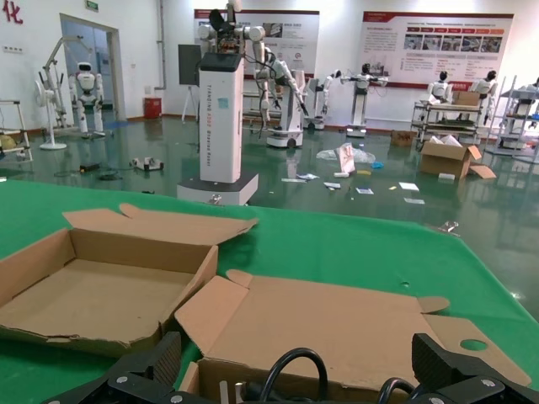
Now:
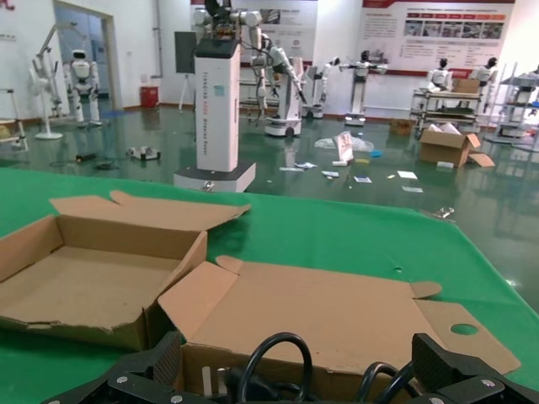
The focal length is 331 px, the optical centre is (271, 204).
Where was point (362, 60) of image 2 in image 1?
[363, 72]
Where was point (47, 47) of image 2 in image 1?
[53, 60]
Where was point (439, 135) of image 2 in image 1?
[440, 146]
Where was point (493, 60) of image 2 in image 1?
[493, 73]
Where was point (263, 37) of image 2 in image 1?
[266, 51]
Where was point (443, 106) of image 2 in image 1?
[443, 118]
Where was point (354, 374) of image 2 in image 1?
[368, 390]
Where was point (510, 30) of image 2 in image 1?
[509, 44]
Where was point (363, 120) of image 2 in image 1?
[364, 132]
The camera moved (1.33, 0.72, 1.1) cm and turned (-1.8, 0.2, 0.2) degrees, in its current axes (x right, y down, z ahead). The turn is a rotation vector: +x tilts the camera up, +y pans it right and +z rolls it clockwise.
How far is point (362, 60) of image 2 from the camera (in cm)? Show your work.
In image 1: (363, 72)
Lens distortion: small
Corrected for the turn = (363, 72) rotated by (1.8, -0.2, -0.2) degrees = (362, 60)
Shift in x = 362 - 362 = 0 px, too small to triangulate
Depth by eye ≈ 638.4 cm
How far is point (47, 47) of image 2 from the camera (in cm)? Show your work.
In image 1: (53, 60)
Lens distortion: small
Corrected for the turn = (53, 60) rotated by (1.8, -0.2, -0.2) degrees = (48, 48)
Shift in x = 48 - 47 = 1 px, too small to triangulate
Depth by eye ≈ 500.9 cm
